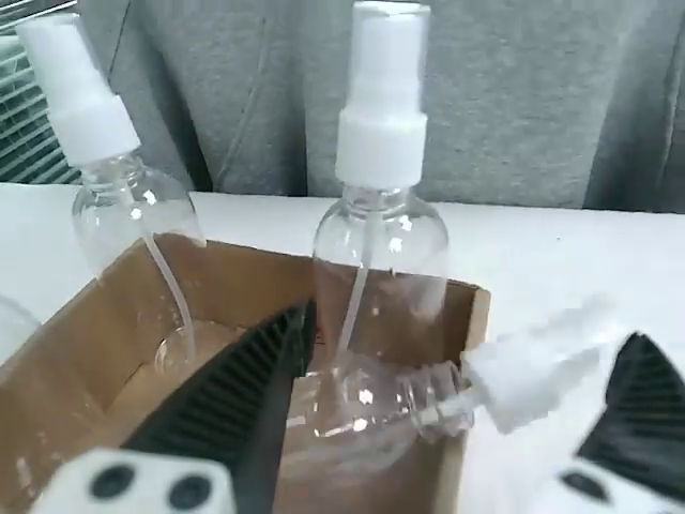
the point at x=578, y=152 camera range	0.335 metres.
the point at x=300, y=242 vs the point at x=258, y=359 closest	The point at x=258, y=359.
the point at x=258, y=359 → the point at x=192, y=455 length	0.030 metres.
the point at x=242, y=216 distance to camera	0.372 metres.
